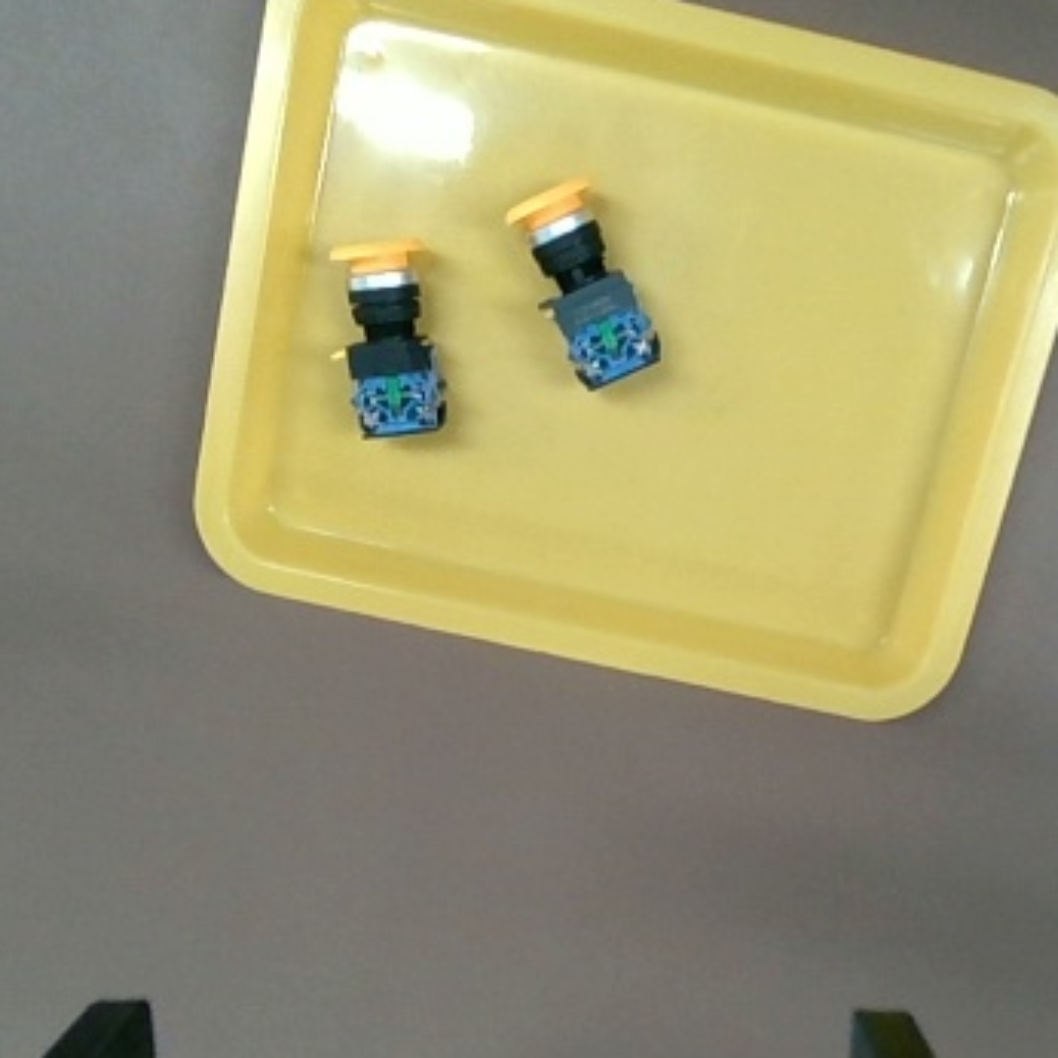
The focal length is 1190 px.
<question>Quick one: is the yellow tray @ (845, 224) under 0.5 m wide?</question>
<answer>Yep.</answer>
